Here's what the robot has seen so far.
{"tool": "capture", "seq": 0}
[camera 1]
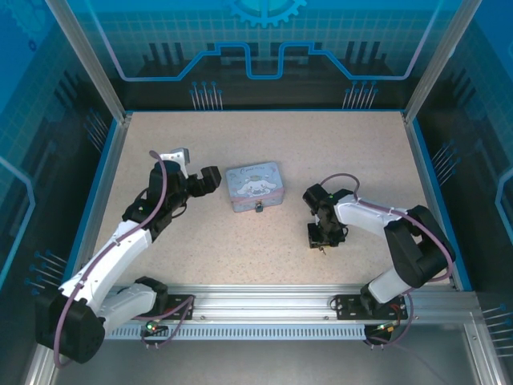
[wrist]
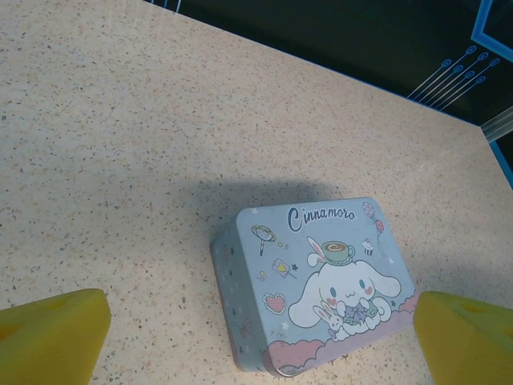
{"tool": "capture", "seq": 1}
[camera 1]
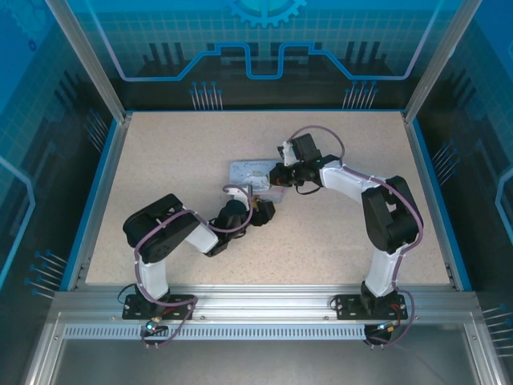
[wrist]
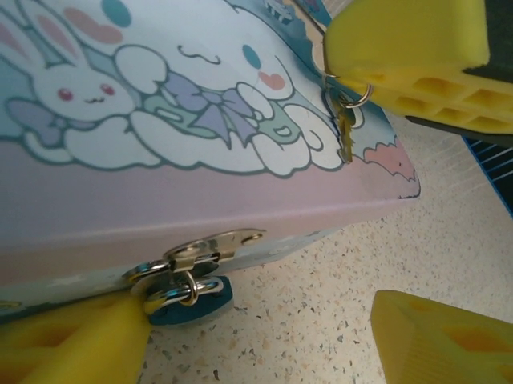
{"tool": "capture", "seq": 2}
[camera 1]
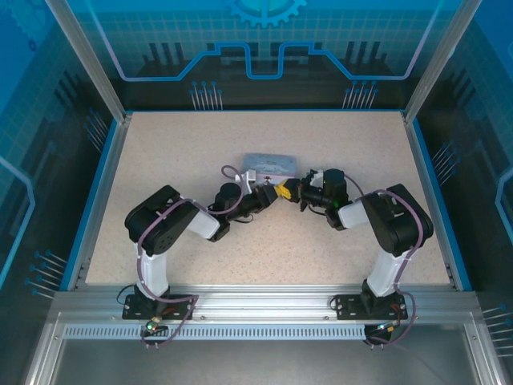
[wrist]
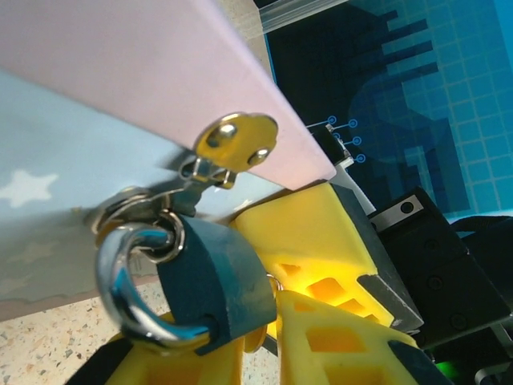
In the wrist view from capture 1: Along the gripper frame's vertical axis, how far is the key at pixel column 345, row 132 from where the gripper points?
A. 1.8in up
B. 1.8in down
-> A
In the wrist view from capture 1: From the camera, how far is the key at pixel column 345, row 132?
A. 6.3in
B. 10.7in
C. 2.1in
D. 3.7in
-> D
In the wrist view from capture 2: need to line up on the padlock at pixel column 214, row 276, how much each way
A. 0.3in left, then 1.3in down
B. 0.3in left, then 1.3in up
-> B
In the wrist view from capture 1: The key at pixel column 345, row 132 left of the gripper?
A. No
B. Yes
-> A
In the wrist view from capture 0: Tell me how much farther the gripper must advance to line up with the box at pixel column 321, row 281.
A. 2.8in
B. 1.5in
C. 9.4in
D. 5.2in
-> D
